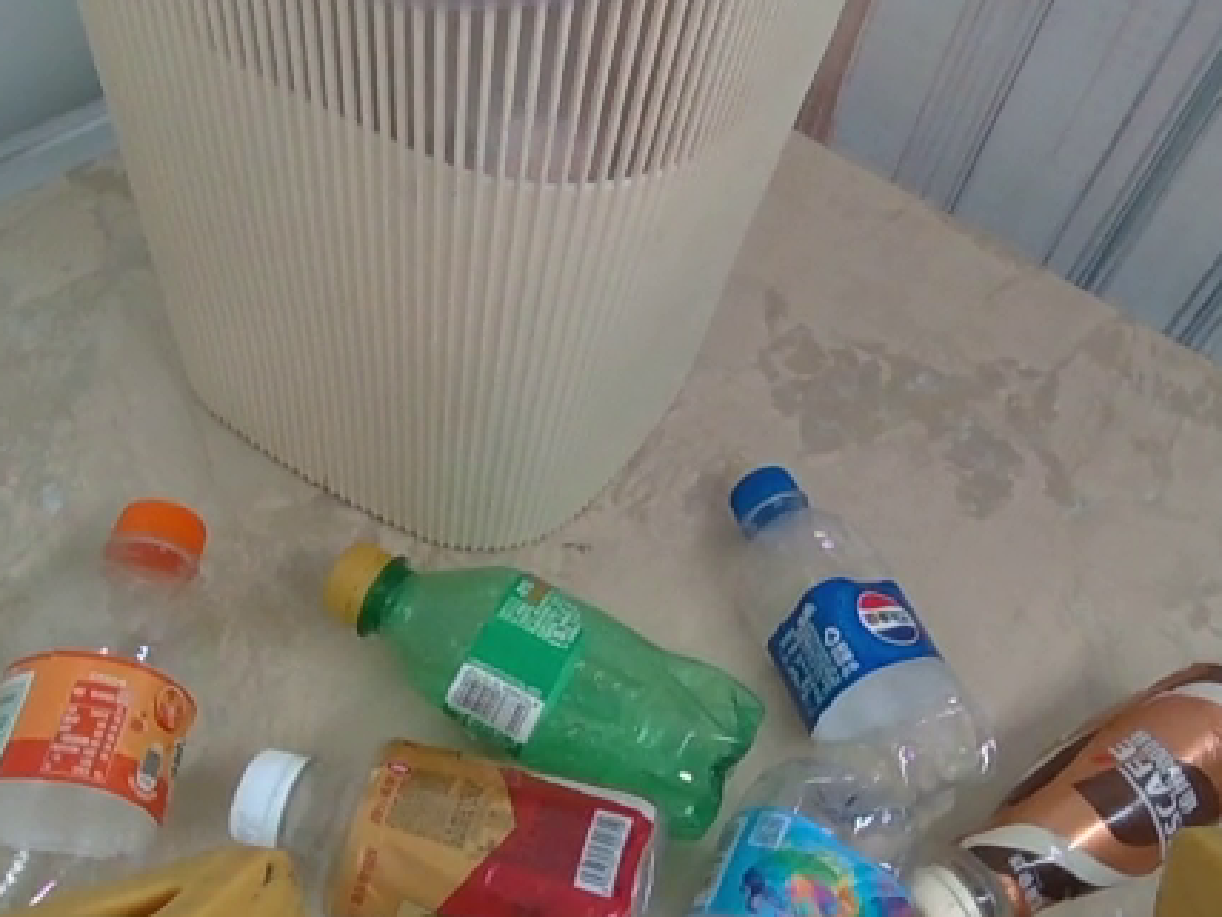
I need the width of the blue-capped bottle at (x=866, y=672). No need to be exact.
That'd be about 6 cm.
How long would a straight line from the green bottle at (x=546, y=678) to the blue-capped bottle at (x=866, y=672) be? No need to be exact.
12 cm
